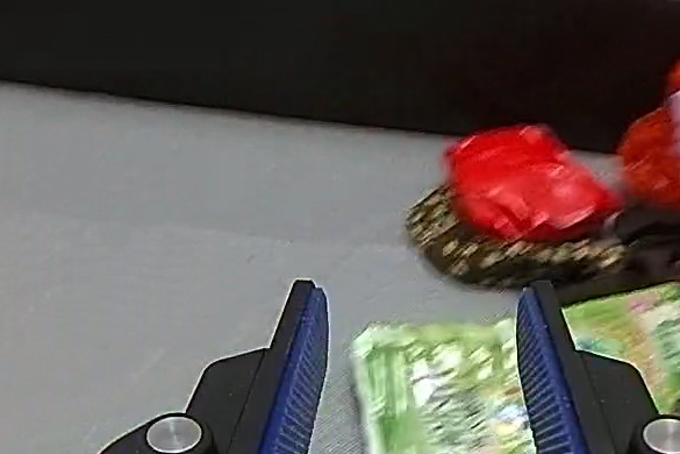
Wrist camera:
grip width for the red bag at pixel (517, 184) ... 6.5 centimeters
